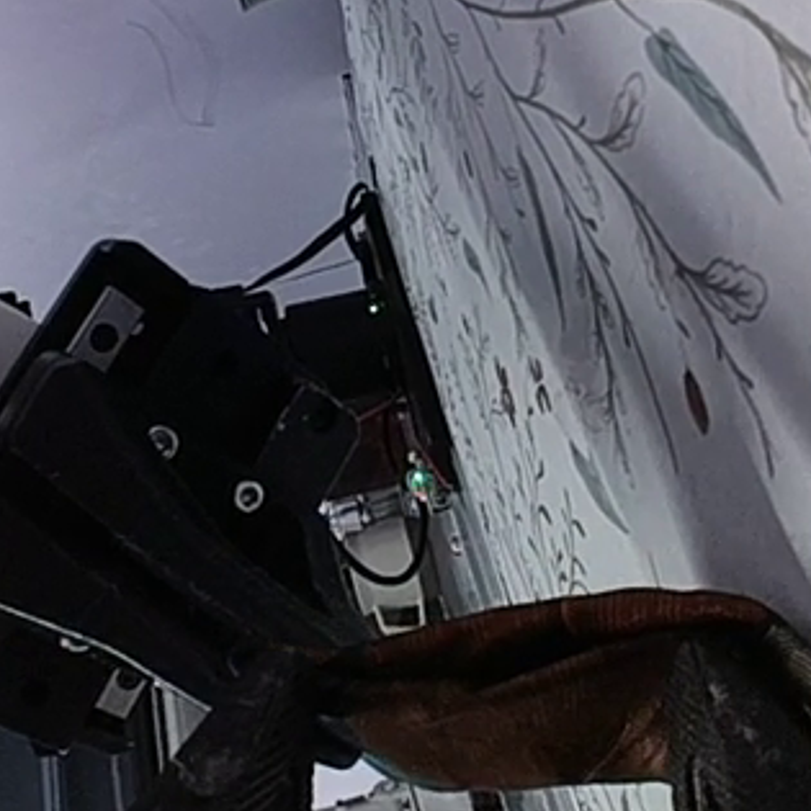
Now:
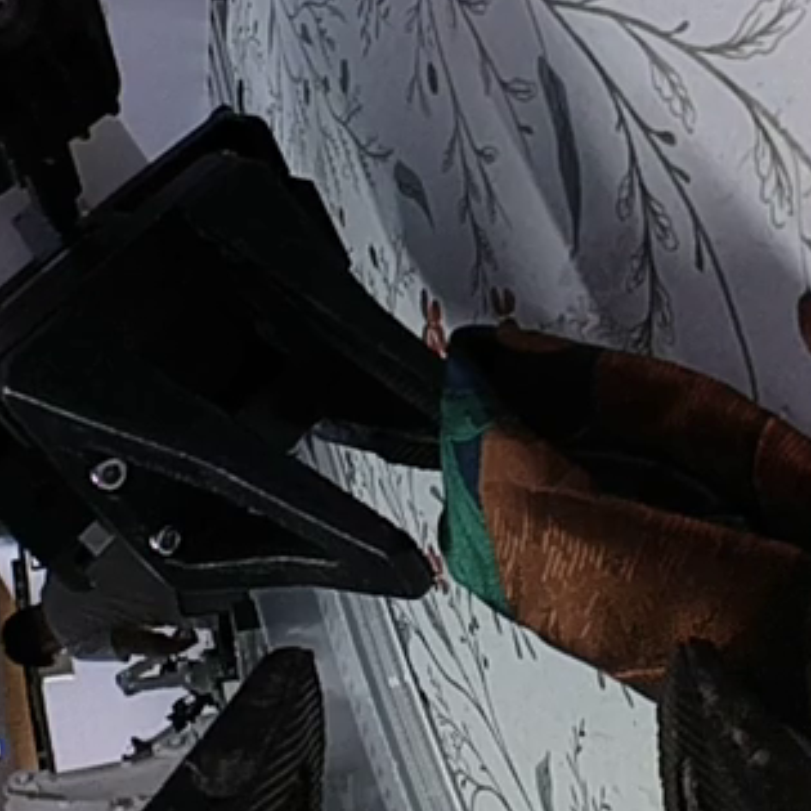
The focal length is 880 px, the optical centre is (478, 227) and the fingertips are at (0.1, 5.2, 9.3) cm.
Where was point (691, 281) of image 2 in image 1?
[625, 357]
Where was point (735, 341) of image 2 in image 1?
[656, 413]
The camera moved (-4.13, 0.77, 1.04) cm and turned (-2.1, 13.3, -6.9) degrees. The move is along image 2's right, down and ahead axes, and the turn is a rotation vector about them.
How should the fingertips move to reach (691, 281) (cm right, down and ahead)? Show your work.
In image 1: (625, 357)
Lens distortion: small
Without the rotation = (625, 357) rotated by (2.1, -13.3, 6.9) degrees = (405, 327)
Disparity in x = 405 - 691 = -286 px
Pixels from centre = 405 - 478 = -73 px
Depth = (focal length * move right - pixels from centre * move ahead) / disparity = (880 * (-4.13) - (-73) * 1.04) / (-286) = (-3634.4 - (-75.92)) / (-286) = -3558.48 / (-286) = 12.4 cm
Right of the camera = (x - centre x) * depth / focal length = (691 - 478) * 12.4 / 880 = 3.0 cm
Down from the camera = (y - centre y) * depth / focal length = (281 - 227) * 12.4 / 880 = 0.8 cm
From the fingertips = (right, down, depth) - fingertips = (3.0, 0.8, 12.4) - (0.1, 5.2, 9.3) = (2.9, -4.4, 3.1) cm
Would the fingertips close on that exact spot? no
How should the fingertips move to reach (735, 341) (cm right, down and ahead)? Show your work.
In image 1: (656, 413)
Lens distortion: small
Without the rotation = (656, 413) rotated by (2.1, -13.3, 6.9) degrees = (428, 384)
Disparity in x = 428 - 735 = -307 px
Pixels from centre = 428 - 478 = -50 px
Depth = (focal length * move right - pixels from centre * move ahead) / disparity = (880 * (-4.13) - (-50) * 1.04) / (-307) = (-3634.4 - (-52)) / (-307) = -3582.4 / (-307) = 11.7 cm
Right of the camera = (x - centre x) * depth / focal length = (735 - 478) * 11.7 / 880 = 3.4 cm
Down from the camera = (y - centre y) * depth / focal length = (341 - 227) * 11.7 / 880 = 1.5 cm
From the fingertips = (right, down, depth) - fingertips = (3.4, 1.5, 11.7) - (0.1, 5.2, 9.3) = (3.3, -3.7, 2.4) cm
Would the fingertips close on that exact spot? no
